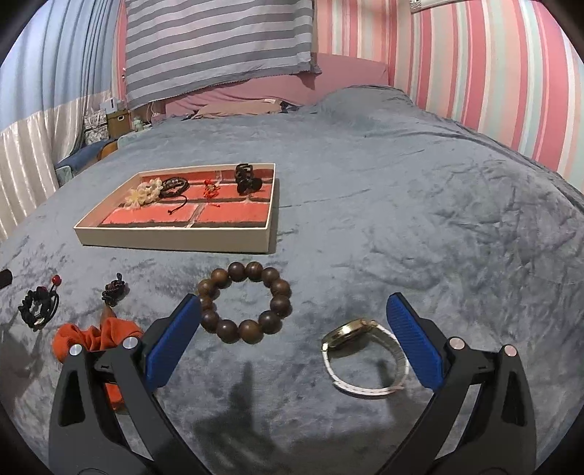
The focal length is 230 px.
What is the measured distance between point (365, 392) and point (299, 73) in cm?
200.0

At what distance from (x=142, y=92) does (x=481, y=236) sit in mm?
2366

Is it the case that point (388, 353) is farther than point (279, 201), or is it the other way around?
point (279, 201)

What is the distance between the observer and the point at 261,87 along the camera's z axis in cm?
156.7

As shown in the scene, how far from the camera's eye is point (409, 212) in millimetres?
324

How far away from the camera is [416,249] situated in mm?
262

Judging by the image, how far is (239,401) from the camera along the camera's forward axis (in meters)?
0.13

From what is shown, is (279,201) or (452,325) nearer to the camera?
(452,325)

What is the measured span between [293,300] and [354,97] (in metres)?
1.54

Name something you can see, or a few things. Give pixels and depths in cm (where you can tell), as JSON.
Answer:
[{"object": "white strap", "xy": [365, 354], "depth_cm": 17.0}, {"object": "orange scrunchie", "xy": [95, 334]}, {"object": "brown wooden bead bracelet", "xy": [245, 301]}, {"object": "small dark knotted charm", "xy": [114, 291], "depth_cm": 18.1}]

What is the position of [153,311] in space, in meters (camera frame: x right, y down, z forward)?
(-0.140, 0.079, 0.186)

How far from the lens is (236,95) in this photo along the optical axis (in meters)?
1.58

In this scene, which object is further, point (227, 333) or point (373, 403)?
point (227, 333)

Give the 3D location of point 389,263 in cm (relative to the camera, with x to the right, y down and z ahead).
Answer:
(11.5, 3.7, 24.7)

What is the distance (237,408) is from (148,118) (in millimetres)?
2347

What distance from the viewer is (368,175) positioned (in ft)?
1.51

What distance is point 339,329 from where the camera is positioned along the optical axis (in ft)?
0.52

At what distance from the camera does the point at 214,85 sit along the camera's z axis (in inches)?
59.81
